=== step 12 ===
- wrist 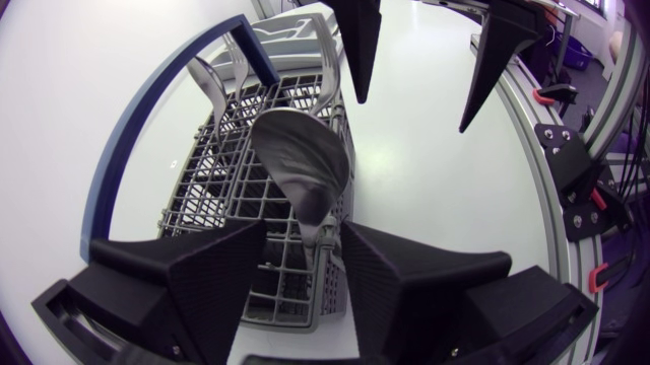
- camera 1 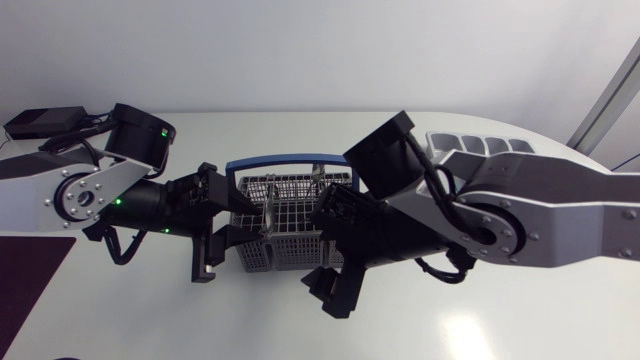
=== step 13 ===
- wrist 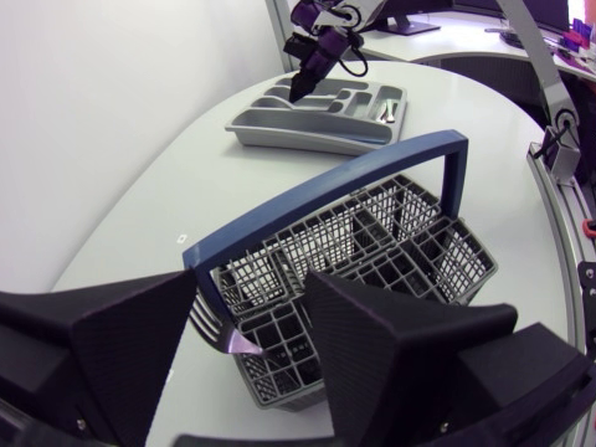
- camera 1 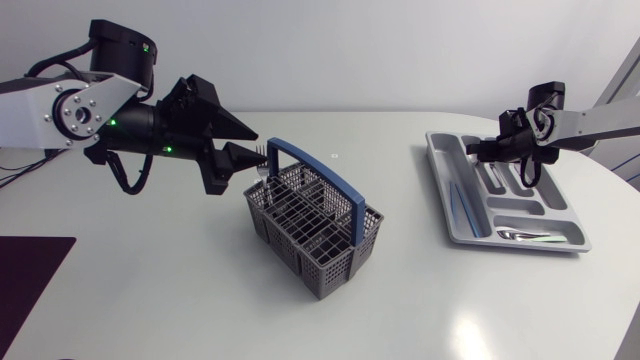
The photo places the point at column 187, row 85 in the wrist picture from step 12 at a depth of 64.3 centimetres.
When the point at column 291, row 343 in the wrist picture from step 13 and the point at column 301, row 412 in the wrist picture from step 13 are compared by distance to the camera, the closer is the point at column 291, row 343 in the wrist picture from step 13.
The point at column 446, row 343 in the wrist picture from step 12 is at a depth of 3.7 centimetres.
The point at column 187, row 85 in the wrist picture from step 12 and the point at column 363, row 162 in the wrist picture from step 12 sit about 65.2 centimetres from each other.
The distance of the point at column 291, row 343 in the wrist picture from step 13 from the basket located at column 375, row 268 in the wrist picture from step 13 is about 8.8 centimetres.
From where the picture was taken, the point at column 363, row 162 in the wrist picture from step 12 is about 29.1 centimetres away.
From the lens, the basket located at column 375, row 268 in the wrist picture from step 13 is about 22.0 centimetres away.
